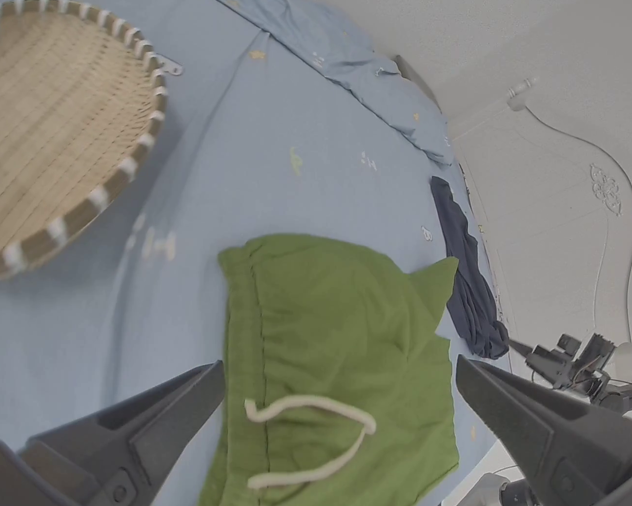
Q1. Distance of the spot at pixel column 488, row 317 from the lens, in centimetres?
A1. approximately 59.6 centimetres

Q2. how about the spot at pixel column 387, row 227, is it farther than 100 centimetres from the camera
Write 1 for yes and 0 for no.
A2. 0

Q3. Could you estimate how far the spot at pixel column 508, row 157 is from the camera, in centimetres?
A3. approximately 92.0 centimetres

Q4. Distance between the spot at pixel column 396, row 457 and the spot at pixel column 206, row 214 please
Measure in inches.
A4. approximately 15.0 inches

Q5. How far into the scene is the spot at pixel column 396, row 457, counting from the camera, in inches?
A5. approximately 10.9 inches

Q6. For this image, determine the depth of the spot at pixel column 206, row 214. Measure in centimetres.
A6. approximately 24.7 centimetres

